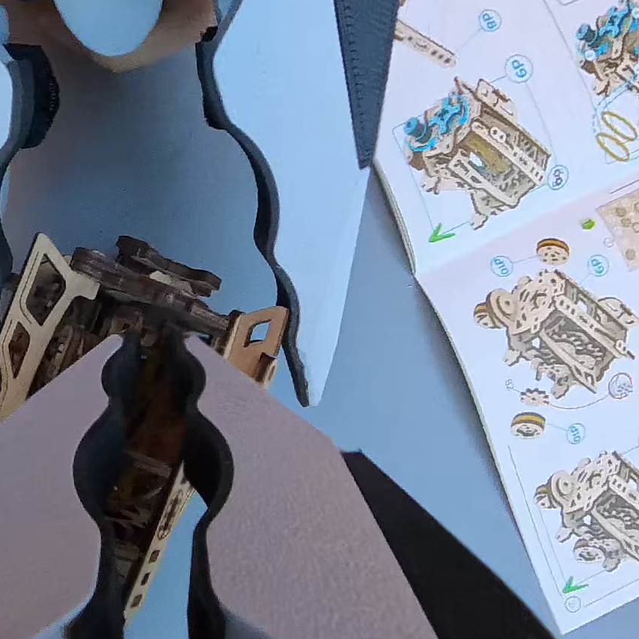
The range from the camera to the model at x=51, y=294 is 14.4 centimeters.
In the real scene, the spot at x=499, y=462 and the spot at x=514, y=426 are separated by 1.4 centimeters, point to point.
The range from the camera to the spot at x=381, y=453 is 23.3 centimeters.
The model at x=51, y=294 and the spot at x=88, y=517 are 8.5 centimeters apart.
